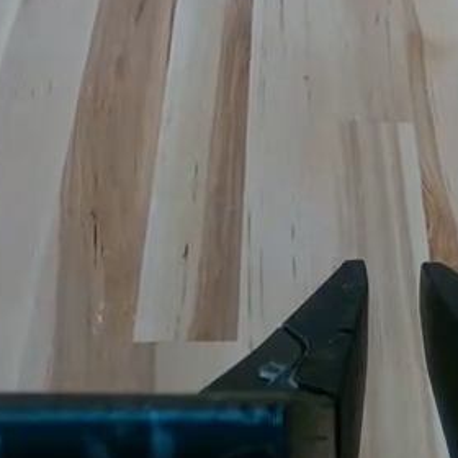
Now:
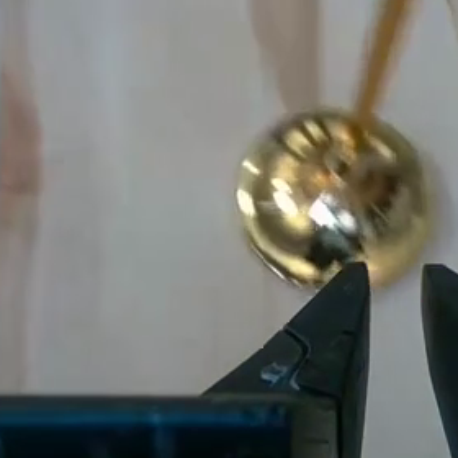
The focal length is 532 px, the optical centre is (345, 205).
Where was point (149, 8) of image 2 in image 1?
out of view
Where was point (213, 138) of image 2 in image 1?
out of view
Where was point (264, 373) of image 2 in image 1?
on the gripper
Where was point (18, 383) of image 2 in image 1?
out of view
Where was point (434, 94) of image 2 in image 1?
out of view
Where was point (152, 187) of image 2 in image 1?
out of view
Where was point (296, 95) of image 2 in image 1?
out of view
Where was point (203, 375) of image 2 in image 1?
out of view
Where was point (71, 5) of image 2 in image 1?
out of view
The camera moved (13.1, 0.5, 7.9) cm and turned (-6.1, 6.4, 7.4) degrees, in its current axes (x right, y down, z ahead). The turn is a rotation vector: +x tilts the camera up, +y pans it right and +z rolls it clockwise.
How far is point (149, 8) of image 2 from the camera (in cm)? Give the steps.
Match in image 1: out of view, so can't triangulate
Depth by eye ≈ 20.7 cm
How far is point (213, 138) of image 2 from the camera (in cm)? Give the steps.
Match in image 1: out of view, so can't triangulate
Depth by eye ≈ 19.2 cm
